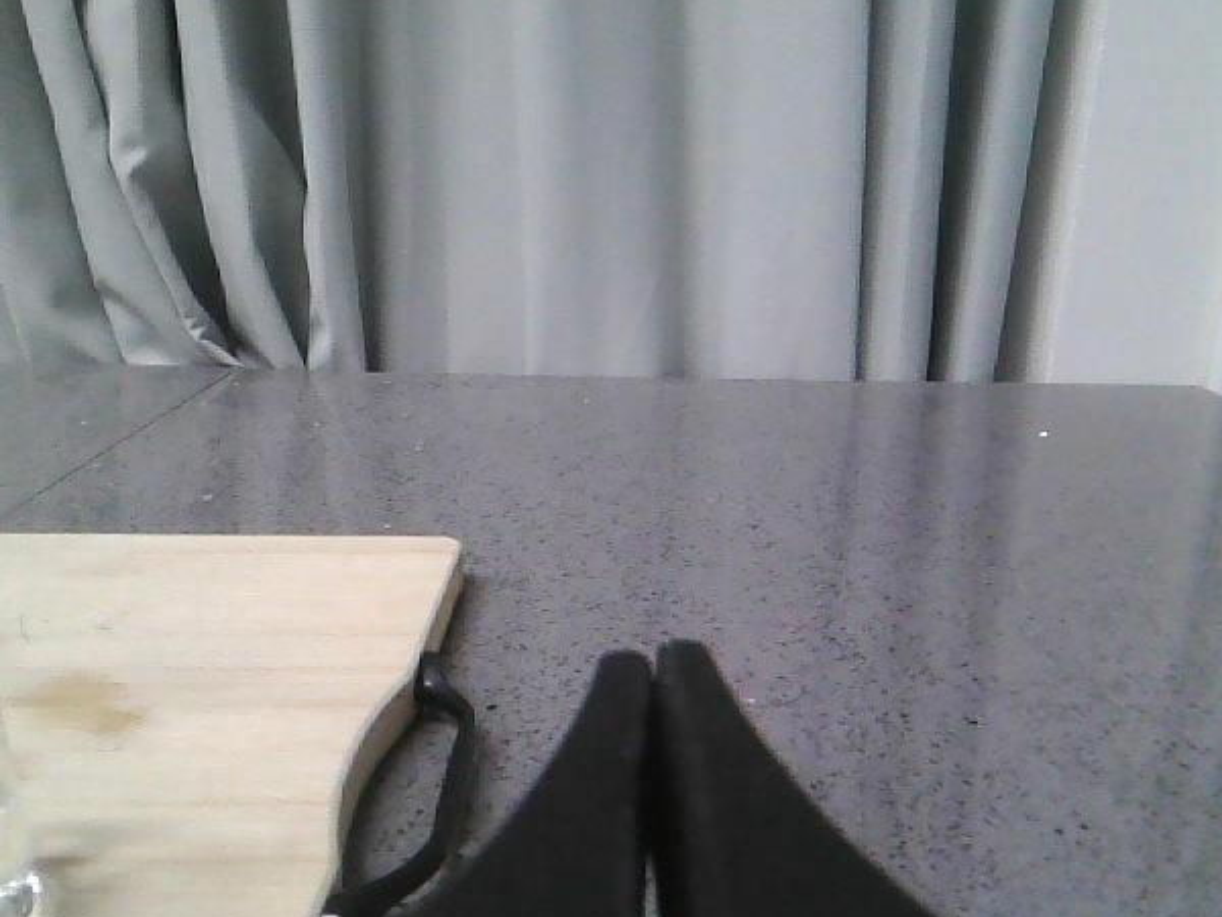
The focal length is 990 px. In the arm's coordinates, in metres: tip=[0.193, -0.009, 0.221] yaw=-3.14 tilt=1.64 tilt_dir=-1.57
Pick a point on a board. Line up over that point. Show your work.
Board: at (206, 689)
Where the gripper would land: below the picture
Gap right in the picture ≈ -0.130 m
Gap up in the picture ≈ 0.152 m
Picture right, in the arm's axes = (cos(yaw), sin(yaw)) = (cos(-3.14), sin(-3.14)) = (-1.000, -0.002)
Picture up, in the arm's axes = (-sin(yaw), cos(yaw)) = (0.002, -1.000)
Move = gap right × picture right + gap up × picture up = -0.130 × (-1.000, -0.002) + 0.152 × (0.002, -1.000) = (0.130, -0.152) m
New position = tip + move = (0.193, -0.009) + (0.130, -0.152) = (0.323, -0.161) m
Length of the move = √(0.130² + (-0.152)²) = 0.200 m
Lined up to begin with (within 0.02 m)? 0.200 ≥ 0.02, so no
